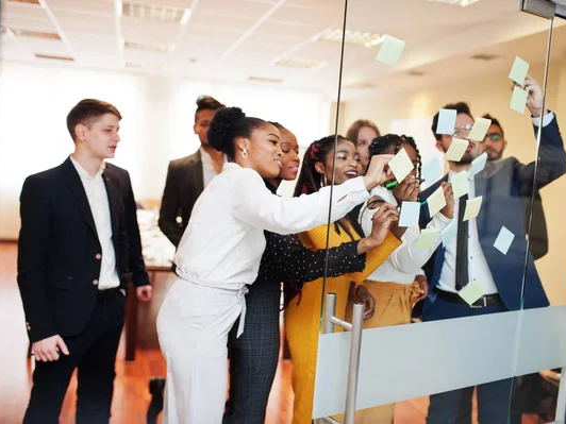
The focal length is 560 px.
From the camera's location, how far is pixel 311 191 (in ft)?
6.37

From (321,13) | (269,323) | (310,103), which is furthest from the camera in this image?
(321,13)

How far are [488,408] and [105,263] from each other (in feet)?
5.54

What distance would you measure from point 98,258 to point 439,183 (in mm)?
1350

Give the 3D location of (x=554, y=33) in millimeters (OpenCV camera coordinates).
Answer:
(1055, -694, 2180)

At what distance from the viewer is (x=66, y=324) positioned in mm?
2170

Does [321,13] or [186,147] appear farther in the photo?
[321,13]

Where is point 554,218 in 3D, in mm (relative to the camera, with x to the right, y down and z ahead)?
(1142, 27, 2360)

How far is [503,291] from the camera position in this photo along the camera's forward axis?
223cm

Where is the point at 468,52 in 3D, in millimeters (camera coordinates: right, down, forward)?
(642, -552, 1943)

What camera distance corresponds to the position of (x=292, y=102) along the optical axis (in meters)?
2.85

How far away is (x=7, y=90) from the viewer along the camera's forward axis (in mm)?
2283

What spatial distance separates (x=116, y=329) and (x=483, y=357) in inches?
60.0

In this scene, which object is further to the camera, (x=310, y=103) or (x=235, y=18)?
(x=235, y=18)

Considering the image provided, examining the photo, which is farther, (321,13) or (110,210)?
(321,13)

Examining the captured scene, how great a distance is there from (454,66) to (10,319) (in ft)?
6.76

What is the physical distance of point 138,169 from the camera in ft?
9.14

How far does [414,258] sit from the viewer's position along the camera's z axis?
1.89 meters

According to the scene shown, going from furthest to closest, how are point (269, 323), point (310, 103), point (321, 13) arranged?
point (321, 13) → point (310, 103) → point (269, 323)

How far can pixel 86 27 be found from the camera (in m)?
2.77

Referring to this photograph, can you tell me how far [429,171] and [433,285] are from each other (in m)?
0.42

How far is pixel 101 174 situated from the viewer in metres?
2.37

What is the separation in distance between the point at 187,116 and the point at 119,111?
1.28 feet
